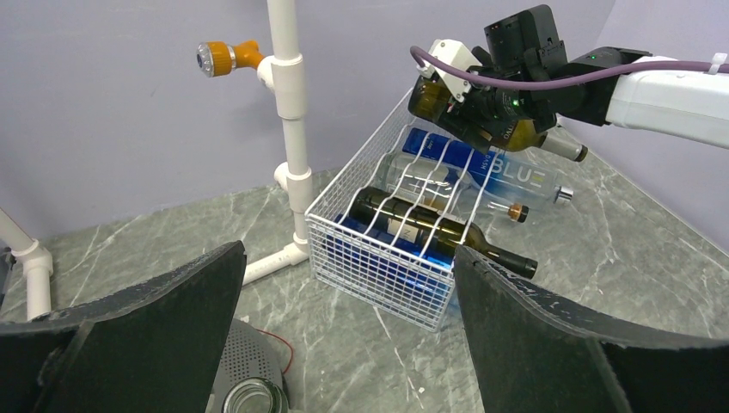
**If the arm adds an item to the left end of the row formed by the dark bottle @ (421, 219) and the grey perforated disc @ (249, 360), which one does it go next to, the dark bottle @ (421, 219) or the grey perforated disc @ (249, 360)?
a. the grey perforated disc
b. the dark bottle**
a

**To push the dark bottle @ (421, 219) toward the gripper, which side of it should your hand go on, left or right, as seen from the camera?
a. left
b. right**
b

